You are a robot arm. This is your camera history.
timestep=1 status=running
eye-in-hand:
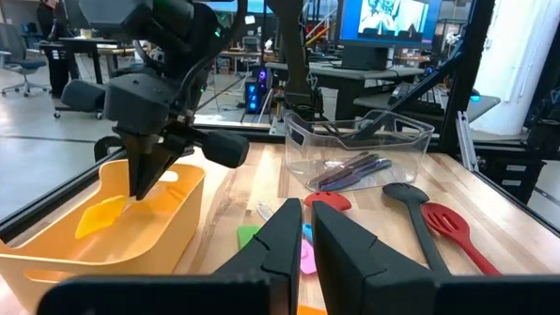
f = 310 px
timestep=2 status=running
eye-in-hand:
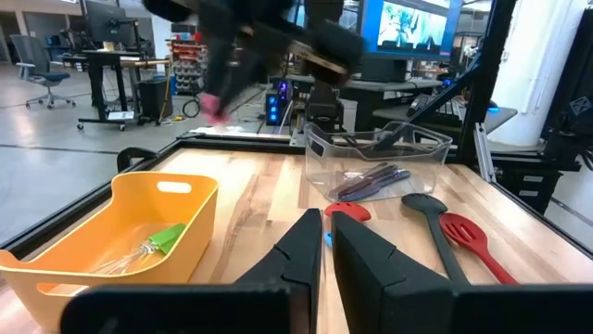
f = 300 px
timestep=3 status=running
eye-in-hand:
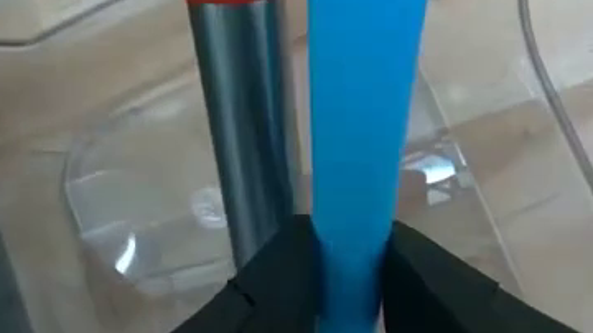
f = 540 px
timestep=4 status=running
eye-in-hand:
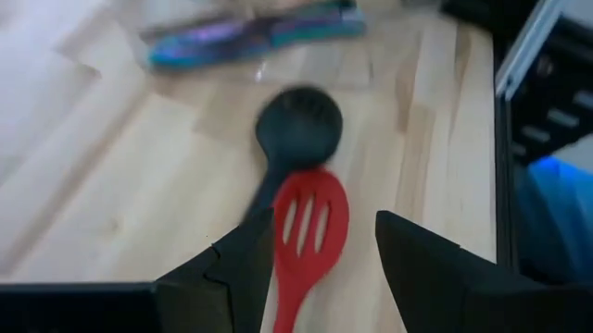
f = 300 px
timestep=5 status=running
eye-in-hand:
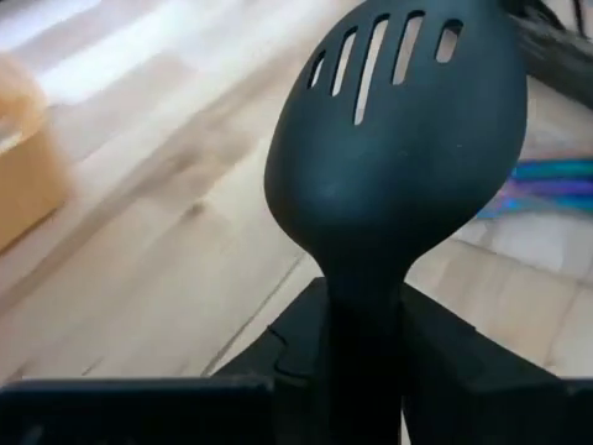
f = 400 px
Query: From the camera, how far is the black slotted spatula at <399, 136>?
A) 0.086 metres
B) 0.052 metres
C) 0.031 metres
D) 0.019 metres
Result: A)
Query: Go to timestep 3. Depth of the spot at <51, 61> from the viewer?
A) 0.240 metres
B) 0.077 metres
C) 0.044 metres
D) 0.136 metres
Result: A)
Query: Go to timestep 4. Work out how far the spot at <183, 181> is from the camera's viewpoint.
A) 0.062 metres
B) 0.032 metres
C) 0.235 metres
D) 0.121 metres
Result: C)
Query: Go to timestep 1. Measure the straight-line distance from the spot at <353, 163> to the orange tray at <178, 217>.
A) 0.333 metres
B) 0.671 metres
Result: A)
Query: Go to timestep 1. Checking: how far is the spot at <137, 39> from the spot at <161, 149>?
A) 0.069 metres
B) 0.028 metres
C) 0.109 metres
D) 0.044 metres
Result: C)
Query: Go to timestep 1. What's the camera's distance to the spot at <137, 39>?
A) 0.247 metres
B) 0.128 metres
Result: A)
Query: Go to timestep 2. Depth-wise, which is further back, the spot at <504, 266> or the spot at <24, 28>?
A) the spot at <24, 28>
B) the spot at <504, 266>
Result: A)
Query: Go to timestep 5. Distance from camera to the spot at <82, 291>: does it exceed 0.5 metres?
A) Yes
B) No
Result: B)
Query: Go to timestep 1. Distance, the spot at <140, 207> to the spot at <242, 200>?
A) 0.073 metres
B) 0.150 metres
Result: B)
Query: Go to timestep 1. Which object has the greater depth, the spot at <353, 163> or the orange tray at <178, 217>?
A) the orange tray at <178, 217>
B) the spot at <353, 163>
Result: B)
